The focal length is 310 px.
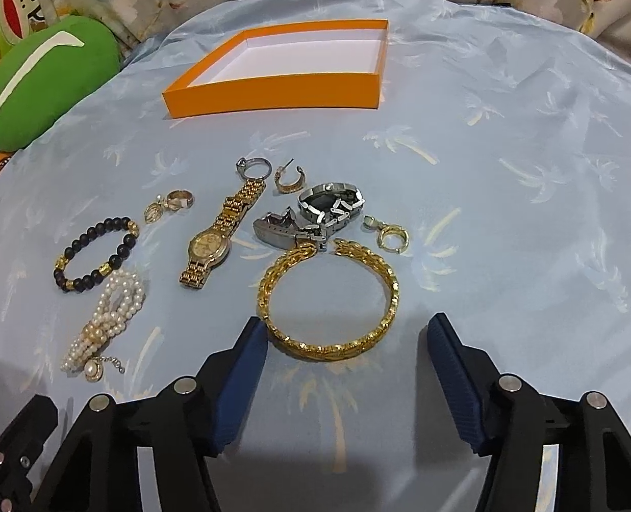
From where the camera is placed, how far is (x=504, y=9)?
342mm

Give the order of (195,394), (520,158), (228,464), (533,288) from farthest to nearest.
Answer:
(520,158), (533,288), (228,464), (195,394)

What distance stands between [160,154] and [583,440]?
301 millimetres

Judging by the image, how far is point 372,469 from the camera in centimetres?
9.1

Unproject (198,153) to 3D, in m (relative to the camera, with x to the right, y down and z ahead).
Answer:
(-0.092, -0.078, 0.225)

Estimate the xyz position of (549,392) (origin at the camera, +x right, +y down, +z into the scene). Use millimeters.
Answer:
(92, 57, 93)

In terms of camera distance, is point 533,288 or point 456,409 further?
point 533,288

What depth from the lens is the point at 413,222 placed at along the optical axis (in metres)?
0.16

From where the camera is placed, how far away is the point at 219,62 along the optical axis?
1.079 ft

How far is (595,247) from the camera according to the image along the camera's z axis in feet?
0.42

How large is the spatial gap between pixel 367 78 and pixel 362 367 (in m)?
0.20

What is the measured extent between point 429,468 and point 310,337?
0.232 feet

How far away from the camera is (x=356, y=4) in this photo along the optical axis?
34.6cm

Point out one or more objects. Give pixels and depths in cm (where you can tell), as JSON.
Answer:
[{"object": "dark bead bracelet", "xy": [96, 253]}, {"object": "gold watch", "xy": [218, 241], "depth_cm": 15.8}, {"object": "silver watch", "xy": [319, 211], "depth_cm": 15.3}, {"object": "pearl bracelet", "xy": [104, 323]}, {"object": "empty orange box", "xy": [270, 89], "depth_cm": 23.4}, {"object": "gold bangle", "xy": [329, 295]}]

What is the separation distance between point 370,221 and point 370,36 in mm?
327

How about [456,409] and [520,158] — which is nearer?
[456,409]

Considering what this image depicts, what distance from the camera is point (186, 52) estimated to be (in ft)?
1.31

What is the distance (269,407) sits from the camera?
0.364 feet
